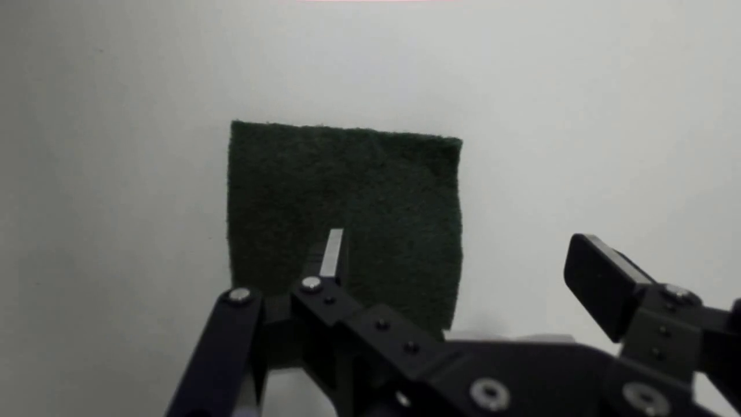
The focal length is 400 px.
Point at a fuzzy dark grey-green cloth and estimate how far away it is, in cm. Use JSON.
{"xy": [361, 180], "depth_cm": 20.1}
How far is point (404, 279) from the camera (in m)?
0.208
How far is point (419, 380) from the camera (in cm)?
7.5
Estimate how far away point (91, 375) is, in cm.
23.7
